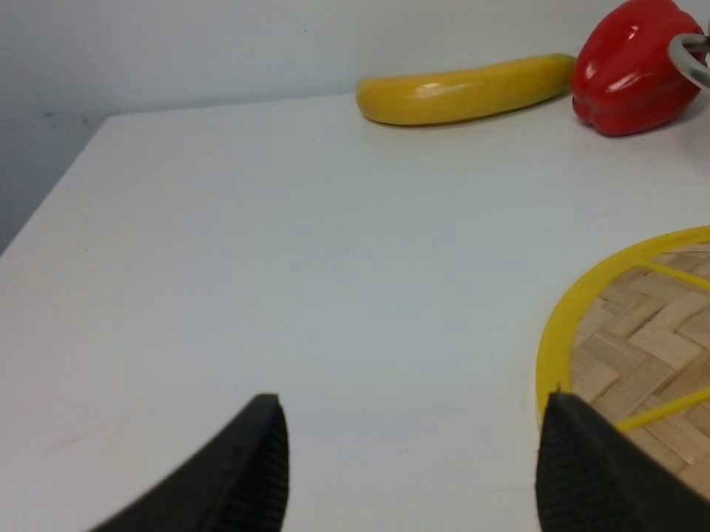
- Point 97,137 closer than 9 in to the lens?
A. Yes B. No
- B.
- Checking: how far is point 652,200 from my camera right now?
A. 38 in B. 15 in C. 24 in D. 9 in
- B.
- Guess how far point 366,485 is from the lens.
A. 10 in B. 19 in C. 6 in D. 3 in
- A.
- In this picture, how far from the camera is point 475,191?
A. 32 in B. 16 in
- B.
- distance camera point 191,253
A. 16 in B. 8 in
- A.
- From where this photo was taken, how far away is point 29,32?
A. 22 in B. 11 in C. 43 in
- A.
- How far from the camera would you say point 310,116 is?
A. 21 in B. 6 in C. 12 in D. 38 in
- A.
